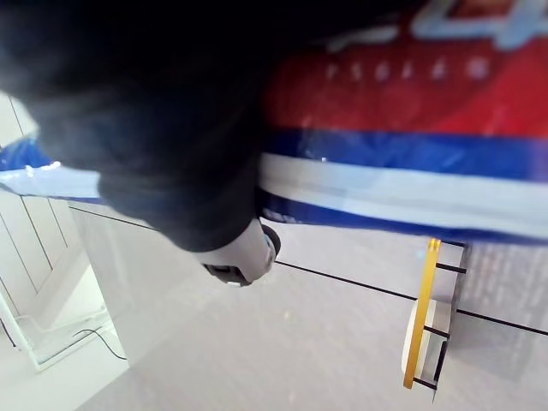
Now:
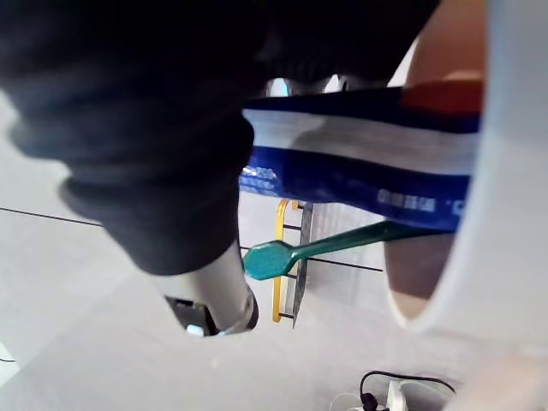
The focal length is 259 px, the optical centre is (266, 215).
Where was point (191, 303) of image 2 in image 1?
on the gripper
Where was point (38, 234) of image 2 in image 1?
[161, 248]
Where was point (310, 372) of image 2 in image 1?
out of view
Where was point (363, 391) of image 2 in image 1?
out of view
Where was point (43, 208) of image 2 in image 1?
hidden
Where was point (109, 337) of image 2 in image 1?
[206, 355]
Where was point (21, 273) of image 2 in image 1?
[144, 282]
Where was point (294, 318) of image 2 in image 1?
[435, 388]
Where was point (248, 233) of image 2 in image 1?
[368, 267]
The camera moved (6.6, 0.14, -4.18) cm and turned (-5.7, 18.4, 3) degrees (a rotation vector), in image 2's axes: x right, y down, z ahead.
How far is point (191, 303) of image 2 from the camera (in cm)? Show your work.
Same point in image 1: it moves with the camera, so can't triangulate
Depth by eye: about 9.1 cm
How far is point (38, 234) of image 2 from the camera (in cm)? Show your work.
Same point in image 1: (161, 248)
Lens distortion: small
Without the rotation = (161, 248) rotated by (5.7, -18.4, -3) degrees = (49, 235)
Disparity in x = 49 - 38 = 11 px
Pixels from centre = 49 - 266 = -217 px
Depth = (focal length * move right - pixels from centre * move ahead) / disparity = (259 * 6.6 - (-217) * (-4.18)) / 11 = (1709.4 - 907.06) / 11 = 802.34 / 11 = 72.9 cm
